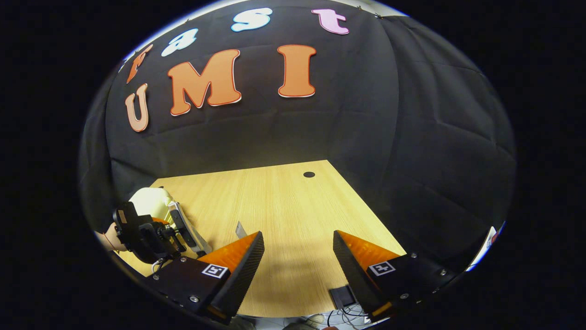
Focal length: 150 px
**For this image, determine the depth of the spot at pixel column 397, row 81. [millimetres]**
Maybe 451 millimetres.

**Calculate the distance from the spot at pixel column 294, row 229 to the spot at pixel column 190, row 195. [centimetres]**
That's roughly 50.3 centimetres.

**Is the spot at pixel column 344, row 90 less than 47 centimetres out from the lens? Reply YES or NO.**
NO.

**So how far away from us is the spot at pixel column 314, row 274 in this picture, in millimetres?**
Close to 245 millimetres.

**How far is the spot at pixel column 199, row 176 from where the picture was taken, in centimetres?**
72.2 centimetres.

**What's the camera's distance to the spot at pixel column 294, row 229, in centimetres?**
Close to 38.6 centimetres.

